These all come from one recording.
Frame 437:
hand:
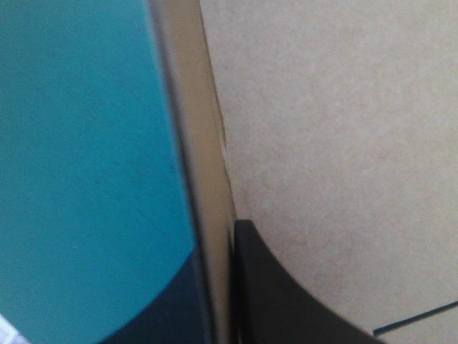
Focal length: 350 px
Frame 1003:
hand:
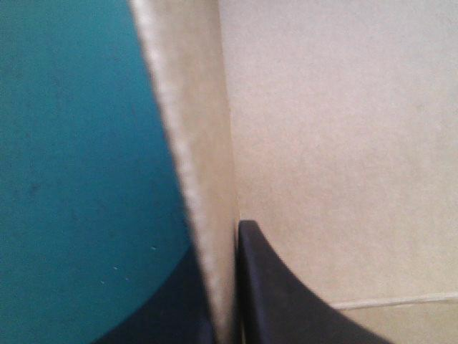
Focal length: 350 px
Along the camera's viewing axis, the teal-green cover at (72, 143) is 24 cm out.
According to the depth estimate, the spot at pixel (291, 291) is 8 cm from the camera.
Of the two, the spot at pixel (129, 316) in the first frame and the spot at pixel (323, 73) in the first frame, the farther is the spot at pixel (129, 316) in the first frame.
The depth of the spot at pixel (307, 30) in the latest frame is 21 cm.
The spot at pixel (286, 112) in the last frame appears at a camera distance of 22 cm.
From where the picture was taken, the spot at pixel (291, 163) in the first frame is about 25 cm away.
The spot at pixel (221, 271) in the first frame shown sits 9 cm from the camera.
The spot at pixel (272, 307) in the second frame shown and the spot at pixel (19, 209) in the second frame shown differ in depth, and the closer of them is the spot at pixel (272, 307) in the second frame shown.
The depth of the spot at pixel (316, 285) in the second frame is 22 cm.
